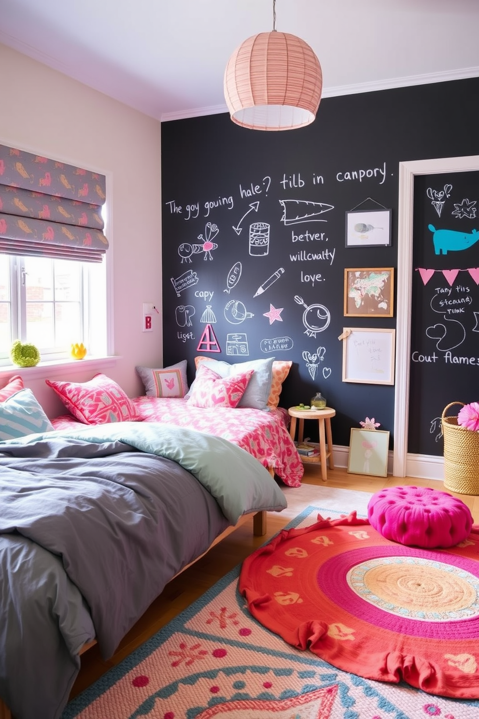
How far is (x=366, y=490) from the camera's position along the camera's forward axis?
4070mm

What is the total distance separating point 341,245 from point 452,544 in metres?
2.32

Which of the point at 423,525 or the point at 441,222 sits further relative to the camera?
the point at 441,222

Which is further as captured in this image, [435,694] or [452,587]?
[452,587]

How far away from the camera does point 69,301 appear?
4.30m

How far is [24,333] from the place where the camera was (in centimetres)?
389

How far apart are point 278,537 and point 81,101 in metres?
3.17

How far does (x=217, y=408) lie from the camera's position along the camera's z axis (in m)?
4.36

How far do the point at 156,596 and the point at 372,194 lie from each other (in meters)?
3.29

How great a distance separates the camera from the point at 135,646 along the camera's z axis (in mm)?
2211

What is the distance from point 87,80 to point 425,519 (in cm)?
356

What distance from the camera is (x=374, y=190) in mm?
4371

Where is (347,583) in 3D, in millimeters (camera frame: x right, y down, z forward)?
(481, 1000, 2680)

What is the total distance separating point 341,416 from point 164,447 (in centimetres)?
221

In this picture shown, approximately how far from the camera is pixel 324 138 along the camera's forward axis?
14.8 feet

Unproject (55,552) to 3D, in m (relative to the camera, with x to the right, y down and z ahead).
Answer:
(-0.55, 0.58, 1.80)

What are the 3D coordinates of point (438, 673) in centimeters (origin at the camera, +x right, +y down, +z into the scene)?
(66, 105, 200)

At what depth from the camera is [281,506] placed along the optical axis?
10.2 ft

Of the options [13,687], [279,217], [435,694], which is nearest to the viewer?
[13,687]

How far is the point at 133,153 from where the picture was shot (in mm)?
4719

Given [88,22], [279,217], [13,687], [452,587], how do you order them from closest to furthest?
[13,687], [452,587], [88,22], [279,217]

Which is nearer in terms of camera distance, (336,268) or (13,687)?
(13,687)

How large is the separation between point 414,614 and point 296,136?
350 cm
